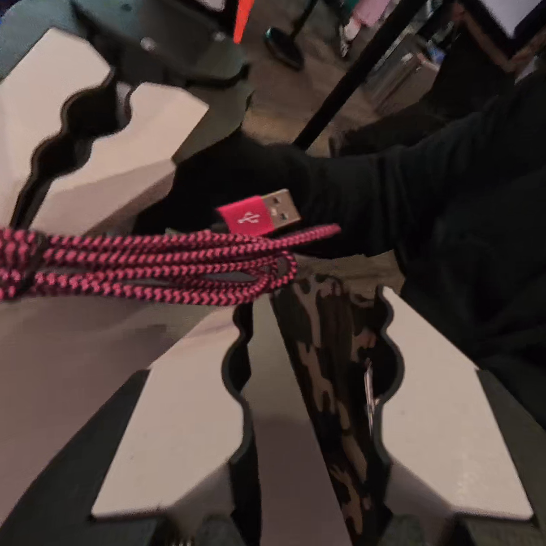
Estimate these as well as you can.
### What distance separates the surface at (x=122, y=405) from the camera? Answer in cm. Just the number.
8.2

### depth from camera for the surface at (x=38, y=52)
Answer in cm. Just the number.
15.8

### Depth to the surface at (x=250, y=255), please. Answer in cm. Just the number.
11.5

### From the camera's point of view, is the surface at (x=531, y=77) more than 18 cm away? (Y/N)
Y.

